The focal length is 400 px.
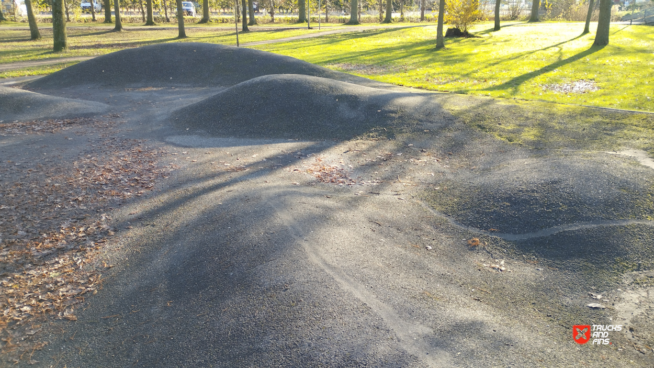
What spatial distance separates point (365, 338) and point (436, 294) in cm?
119

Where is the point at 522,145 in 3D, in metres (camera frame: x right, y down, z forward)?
(4.55, -0.89, 9.38)

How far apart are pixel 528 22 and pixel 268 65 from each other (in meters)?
30.8

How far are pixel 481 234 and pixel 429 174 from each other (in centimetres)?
251

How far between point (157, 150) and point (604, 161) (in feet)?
30.9

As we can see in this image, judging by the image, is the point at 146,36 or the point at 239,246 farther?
the point at 146,36

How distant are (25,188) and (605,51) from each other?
2424 centimetres

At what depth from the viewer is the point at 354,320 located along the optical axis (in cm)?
412

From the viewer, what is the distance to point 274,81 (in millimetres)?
12383

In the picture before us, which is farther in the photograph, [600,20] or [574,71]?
[600,20]

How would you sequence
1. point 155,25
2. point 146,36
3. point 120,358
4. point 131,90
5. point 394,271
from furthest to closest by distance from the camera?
1. point 155,25
2. point 146,36
3. point 131,90
4. point 394,271
5. point 120,358

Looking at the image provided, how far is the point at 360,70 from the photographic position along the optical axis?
19516 millimetres

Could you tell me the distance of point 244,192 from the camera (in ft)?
23.2

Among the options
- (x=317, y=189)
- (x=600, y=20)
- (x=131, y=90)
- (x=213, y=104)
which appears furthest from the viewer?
(x=600, y=20)

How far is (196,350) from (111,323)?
1190 mm

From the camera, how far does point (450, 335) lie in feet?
13.0

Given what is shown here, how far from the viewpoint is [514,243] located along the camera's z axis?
228 inches

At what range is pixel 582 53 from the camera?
20297mm

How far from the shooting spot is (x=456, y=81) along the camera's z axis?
1662cm

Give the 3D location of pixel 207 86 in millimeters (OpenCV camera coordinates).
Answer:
(-4849, -3964, 16391)

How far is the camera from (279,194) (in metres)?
6.85

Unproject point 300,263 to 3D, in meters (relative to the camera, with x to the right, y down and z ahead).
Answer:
(-0.33, 0.98, 4.97)

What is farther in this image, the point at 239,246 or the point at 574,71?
the point at 574,71
